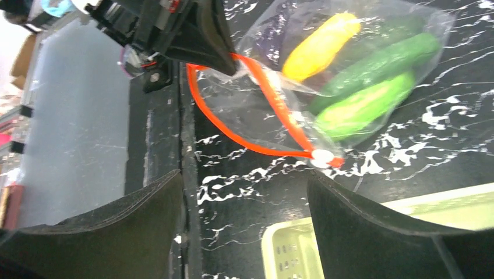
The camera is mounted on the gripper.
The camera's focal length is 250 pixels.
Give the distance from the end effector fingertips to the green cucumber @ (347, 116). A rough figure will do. 18 centimeters
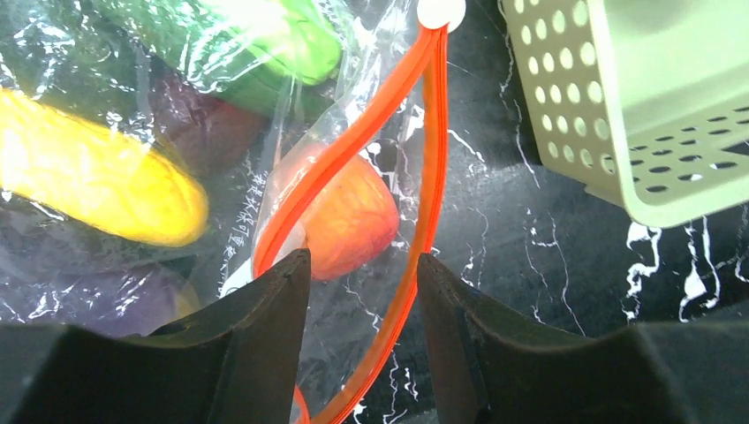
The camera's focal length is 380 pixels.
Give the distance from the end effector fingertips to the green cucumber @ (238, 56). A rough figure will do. 10 centimeters
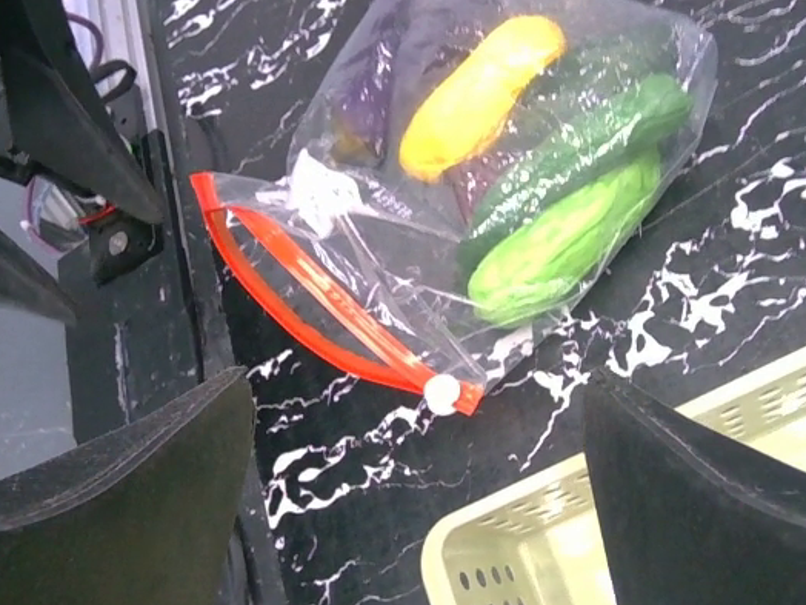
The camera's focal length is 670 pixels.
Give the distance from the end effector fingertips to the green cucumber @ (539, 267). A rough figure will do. 19 centimeters
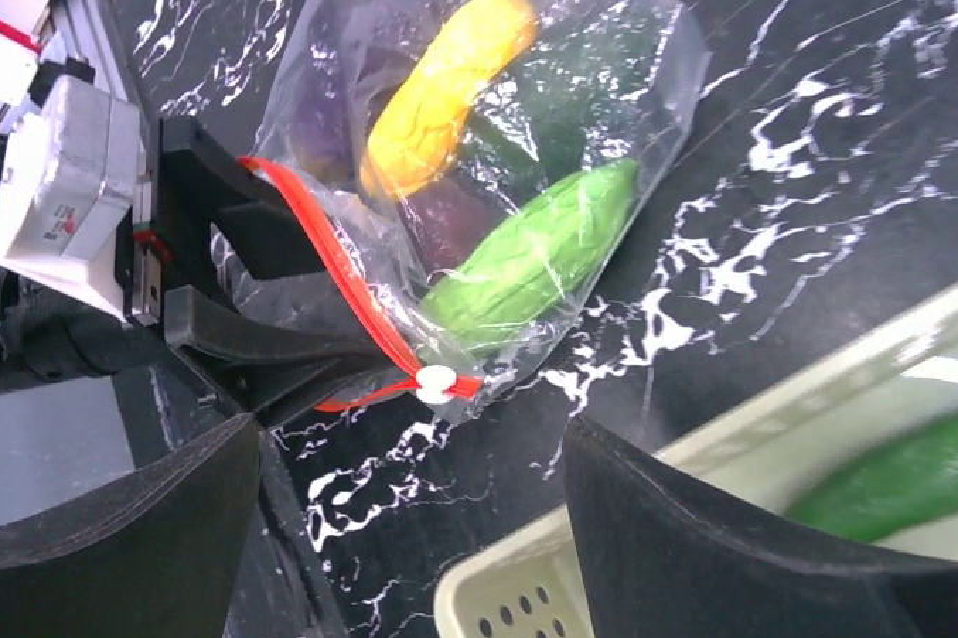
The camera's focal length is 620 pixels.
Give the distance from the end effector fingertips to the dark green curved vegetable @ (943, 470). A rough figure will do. 17 centimeters
